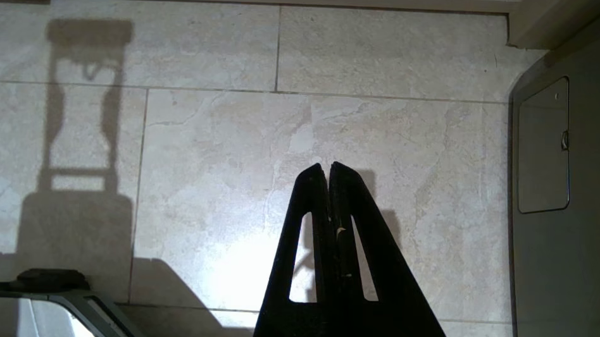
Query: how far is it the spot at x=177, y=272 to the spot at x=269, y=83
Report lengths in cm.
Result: 31.0
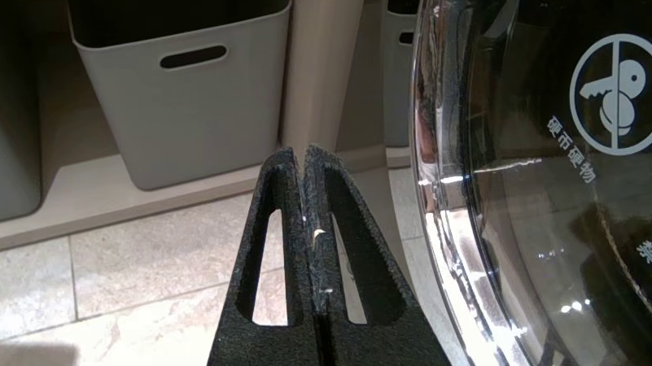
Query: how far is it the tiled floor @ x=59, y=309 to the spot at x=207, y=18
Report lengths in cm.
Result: 47.4
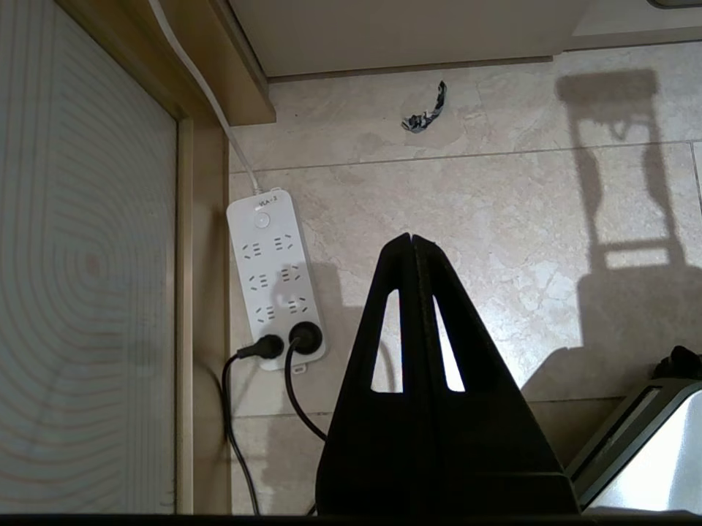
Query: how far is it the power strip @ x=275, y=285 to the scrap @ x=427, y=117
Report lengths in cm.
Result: 30.0
